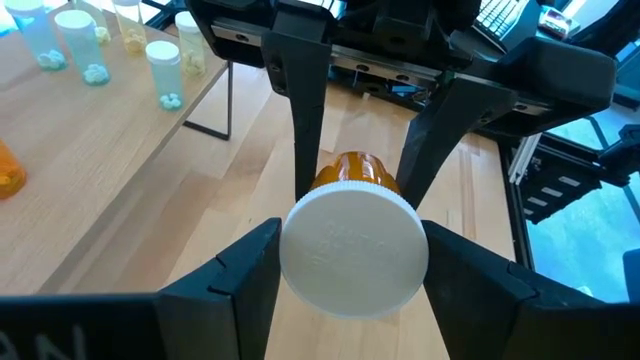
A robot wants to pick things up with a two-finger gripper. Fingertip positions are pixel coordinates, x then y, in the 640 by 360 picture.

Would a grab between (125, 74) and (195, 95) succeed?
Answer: Yes

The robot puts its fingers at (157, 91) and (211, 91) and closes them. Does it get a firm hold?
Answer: No

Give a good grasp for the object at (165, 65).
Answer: [[138, 77], [193, 77]]

